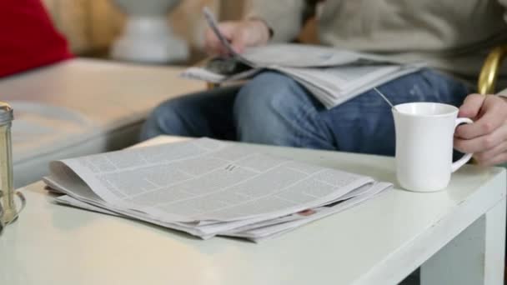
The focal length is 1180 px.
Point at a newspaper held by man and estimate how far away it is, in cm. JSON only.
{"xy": [303, 67], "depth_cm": 179.9}
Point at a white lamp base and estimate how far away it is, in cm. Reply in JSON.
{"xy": [149, 42], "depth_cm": 291.6}
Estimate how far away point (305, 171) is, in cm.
152.1
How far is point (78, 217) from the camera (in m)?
1.453
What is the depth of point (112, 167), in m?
1.534
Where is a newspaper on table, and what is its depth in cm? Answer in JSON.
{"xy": [209, 188], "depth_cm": 147.8}
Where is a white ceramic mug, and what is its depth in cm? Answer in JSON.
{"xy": [426, 145], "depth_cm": 146.3}
